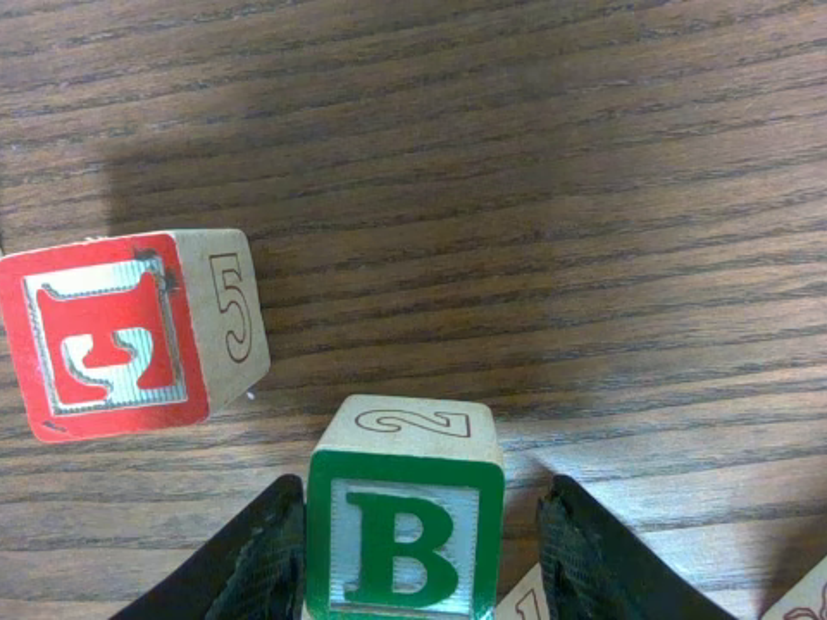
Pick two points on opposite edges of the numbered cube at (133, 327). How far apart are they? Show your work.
Physical size ≈ 2.9 cm
Edges: (118, 238), (151, 429)
Size in pixels = √((151 - 118)² + (429 - 238)²) = 194 px
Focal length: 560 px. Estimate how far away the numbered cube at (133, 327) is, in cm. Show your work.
Distance from the camera = focal length × physical size / size in pixels = 560 × 2.9 / 194 = 8.4 cm
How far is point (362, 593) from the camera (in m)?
0.086
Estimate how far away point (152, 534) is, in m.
0.121
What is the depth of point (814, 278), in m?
0.106
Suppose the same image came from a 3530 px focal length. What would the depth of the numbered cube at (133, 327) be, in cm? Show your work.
Distance from the camera = focal length × physical size / size in pixels = 3530 × 2.9 / 194 = 52.8 cm
